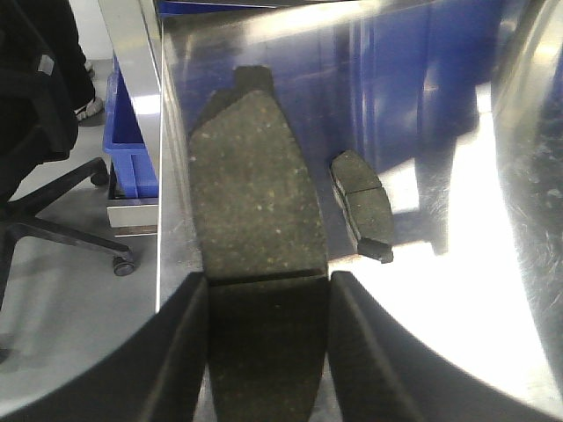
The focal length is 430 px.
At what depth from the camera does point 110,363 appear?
0.251ft

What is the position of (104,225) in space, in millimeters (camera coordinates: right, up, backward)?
(-500, -103, -1327)

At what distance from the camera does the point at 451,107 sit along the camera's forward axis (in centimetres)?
44.2

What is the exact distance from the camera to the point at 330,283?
11.4 cm

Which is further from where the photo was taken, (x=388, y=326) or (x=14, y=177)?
(x=14, y=177)

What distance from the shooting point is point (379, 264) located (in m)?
0.33

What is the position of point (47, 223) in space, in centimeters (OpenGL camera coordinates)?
(-57.9, -8.5, -115.0)

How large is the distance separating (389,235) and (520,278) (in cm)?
9.7

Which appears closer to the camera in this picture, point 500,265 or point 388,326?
point 388,326

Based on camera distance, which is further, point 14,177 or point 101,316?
point 101,316

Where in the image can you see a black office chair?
[35,149]

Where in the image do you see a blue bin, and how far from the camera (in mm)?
(133,149), 812 mm

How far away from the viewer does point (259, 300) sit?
11.4cm

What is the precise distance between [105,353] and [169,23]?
841mm

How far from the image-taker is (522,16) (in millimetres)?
562

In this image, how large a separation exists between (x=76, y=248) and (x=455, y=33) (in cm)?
112.7

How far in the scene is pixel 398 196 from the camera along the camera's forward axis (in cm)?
36.8

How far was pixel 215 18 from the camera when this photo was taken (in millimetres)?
563

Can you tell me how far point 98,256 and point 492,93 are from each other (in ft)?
3.63
